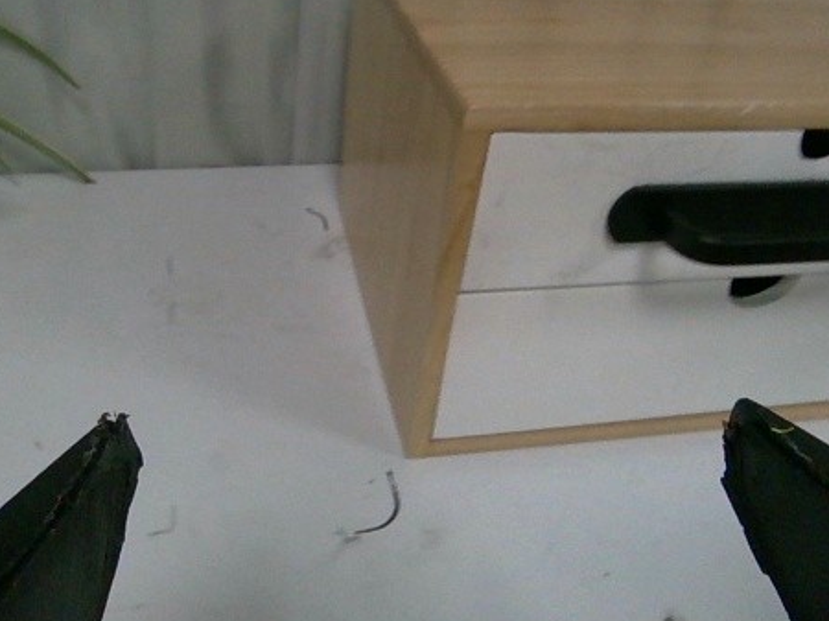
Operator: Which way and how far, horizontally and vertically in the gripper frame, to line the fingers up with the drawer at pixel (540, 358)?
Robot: Right 90 millimetres, then down 158 millimetres.
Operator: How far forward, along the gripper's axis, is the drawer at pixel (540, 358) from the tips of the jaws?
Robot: 212 millimetres.
